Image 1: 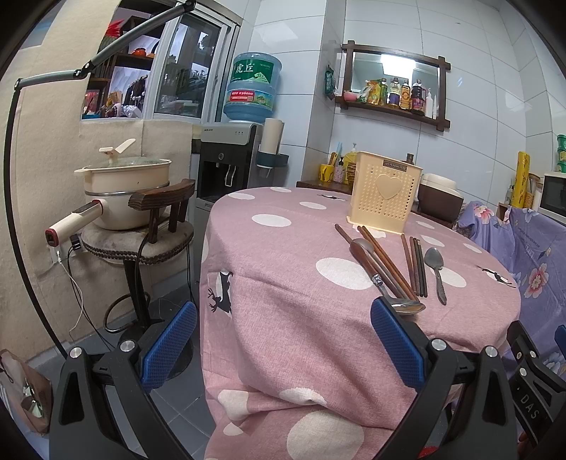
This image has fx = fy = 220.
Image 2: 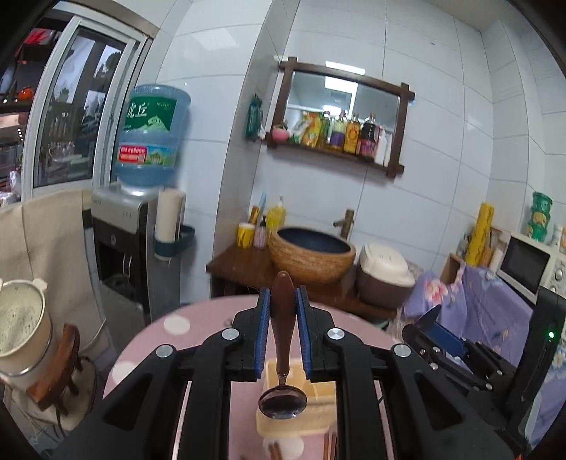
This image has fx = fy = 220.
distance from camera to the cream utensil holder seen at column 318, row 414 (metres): 0.233
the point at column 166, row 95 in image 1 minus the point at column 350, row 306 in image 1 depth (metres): 0.602
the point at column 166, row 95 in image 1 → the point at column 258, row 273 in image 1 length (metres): 1.071
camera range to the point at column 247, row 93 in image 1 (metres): 0.855
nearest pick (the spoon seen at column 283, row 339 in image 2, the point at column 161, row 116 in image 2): spoon seen at column 283, row 339 in image 2
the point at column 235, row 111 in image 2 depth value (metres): 0.712
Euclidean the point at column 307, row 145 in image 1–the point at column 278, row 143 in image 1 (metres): 0.214
